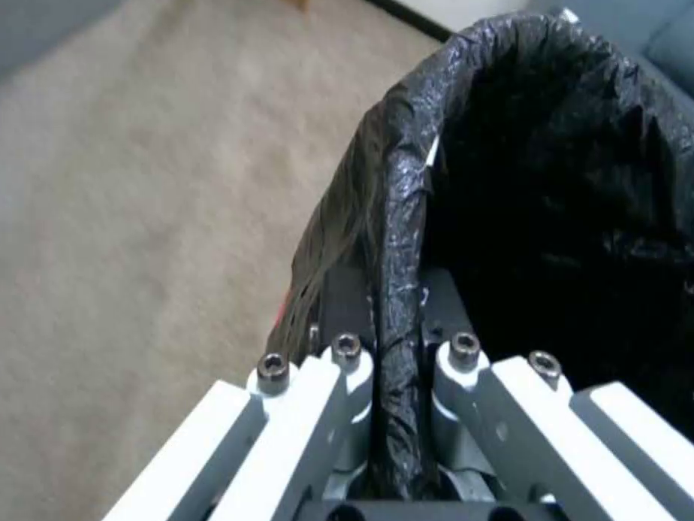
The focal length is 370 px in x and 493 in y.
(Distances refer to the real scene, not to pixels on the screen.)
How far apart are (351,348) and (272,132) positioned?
0.726 metres

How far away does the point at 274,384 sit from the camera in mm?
81

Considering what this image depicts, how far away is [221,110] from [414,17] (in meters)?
1.015

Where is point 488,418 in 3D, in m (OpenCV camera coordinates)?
(0.028, 0.023, 0.072)

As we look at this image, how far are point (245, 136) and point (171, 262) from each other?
0.923 ft

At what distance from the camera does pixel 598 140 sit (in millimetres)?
174

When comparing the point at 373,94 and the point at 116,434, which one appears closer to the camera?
the point at 116,434

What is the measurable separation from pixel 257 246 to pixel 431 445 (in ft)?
1.756

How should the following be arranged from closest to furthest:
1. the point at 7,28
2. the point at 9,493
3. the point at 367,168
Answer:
the point at 367,168
the point at 9,493
the point at 7,28

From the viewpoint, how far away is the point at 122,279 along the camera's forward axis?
0.477 meters

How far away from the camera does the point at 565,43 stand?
5.93 inches

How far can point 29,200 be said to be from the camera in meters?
0.483

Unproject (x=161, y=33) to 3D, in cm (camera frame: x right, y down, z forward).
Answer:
(-40.4, -37.0, 79.2)

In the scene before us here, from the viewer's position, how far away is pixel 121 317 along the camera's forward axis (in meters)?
0.451

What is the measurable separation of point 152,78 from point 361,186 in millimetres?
740

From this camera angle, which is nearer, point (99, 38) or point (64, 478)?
point (64, 478)

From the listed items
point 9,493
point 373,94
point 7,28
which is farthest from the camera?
point 373,94

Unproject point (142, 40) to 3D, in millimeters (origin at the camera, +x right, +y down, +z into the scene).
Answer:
(-424, -341, 755)

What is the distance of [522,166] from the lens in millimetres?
188

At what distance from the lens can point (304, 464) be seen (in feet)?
0.205

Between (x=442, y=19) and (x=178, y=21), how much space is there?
1.027 m

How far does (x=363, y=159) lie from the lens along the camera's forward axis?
0.406ft

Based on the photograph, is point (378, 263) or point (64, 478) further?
point (64, 478)
